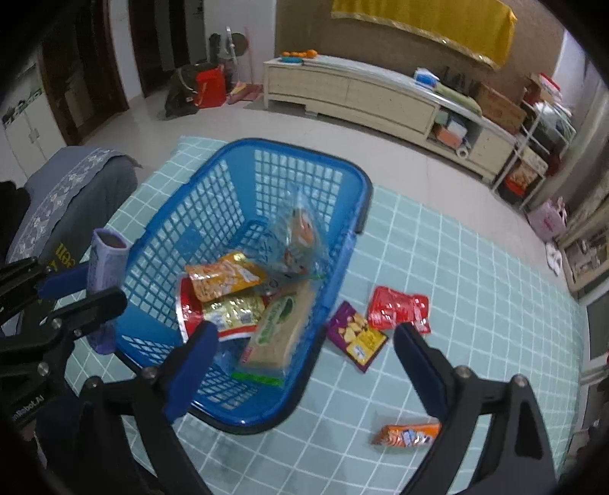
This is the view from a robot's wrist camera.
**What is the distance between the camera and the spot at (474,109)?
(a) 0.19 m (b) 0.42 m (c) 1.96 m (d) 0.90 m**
d

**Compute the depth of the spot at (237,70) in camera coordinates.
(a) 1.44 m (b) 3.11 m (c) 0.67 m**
a

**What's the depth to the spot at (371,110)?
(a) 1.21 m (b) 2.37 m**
a

